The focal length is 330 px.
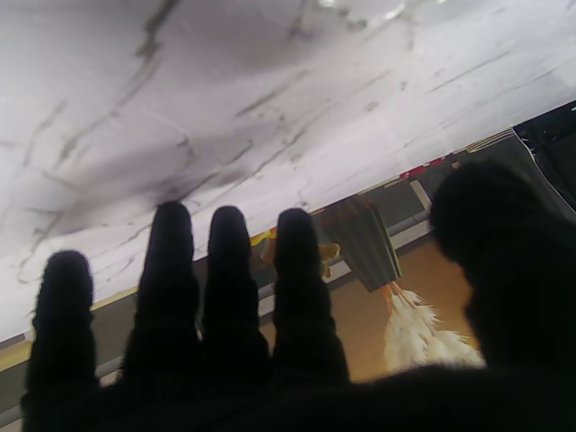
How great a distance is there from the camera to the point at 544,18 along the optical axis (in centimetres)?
14.5

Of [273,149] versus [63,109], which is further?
[273,149]

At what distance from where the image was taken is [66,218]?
0.11 metres

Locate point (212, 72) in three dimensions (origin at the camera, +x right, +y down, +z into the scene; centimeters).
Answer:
(-1.8, -3.4, 7.5)

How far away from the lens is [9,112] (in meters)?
0.06

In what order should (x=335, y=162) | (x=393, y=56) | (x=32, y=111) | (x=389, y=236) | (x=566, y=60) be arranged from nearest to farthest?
(x=32, y=111), (x=393, y=56), (x=335, y=162), (x=566, y=60), (x=389, y=236)

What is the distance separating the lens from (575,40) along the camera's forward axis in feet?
0.65

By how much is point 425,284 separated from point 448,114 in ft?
1.84

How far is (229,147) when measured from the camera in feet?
0.38

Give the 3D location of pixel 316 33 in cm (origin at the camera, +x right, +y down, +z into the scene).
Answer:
(0.7, -4.4, 8.1)

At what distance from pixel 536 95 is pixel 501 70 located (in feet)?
0.52

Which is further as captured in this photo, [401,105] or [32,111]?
[401,105]

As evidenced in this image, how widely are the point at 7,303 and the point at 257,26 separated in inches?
8.03

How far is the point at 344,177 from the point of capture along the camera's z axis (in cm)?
27.4

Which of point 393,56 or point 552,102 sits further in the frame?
point 552,102

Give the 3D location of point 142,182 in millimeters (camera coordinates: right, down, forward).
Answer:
(-51, -12, 109)

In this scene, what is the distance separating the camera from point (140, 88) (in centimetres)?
6.7

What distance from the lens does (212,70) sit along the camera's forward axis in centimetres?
7.4

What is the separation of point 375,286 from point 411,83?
584 mm

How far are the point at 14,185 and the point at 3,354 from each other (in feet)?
1.71

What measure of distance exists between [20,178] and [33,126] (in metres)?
0.02

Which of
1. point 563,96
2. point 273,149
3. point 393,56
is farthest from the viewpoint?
point 563,96

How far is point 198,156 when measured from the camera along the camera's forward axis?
4.41 inches
